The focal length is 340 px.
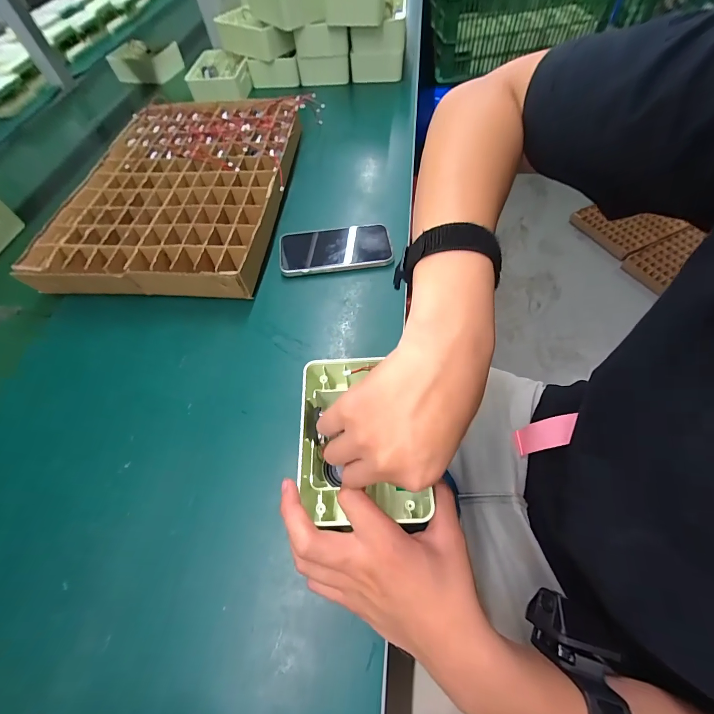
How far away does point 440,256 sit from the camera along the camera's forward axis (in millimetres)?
227

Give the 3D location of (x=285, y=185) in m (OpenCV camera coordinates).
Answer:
(-0.104, -0.249, 0.496)

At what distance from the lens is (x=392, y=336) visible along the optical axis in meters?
0.40

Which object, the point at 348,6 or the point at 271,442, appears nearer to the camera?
the point at 271,442

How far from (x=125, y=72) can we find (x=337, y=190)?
71.4 cm

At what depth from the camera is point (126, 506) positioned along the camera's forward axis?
0.31 m

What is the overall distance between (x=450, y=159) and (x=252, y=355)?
0.28 meters

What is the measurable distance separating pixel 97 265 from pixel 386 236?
1.183 ft

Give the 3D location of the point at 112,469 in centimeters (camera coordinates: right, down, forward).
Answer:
(-23.3, 10.8, 32.6)

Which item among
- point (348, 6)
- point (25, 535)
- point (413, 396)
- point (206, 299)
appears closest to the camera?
point (413, 396)

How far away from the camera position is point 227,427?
0.34m

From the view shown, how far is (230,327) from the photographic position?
1.335ft

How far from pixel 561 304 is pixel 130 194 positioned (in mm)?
1347

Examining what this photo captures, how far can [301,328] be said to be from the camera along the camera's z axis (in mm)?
403

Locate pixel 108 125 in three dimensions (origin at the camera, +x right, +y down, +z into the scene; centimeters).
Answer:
(-63.0, -58.6, 86.6)

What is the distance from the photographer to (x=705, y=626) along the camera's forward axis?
0.704 feet

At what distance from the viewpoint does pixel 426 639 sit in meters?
0.22

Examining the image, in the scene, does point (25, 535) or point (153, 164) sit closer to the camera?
point (25, 535)

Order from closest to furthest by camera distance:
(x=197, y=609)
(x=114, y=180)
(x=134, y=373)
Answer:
(x=197, y=609) → (x=134, y=373) → (x=114, y=180)

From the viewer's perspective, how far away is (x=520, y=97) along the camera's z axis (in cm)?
25.1

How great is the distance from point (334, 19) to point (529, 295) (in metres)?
1.03

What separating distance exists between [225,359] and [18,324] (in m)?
0.30
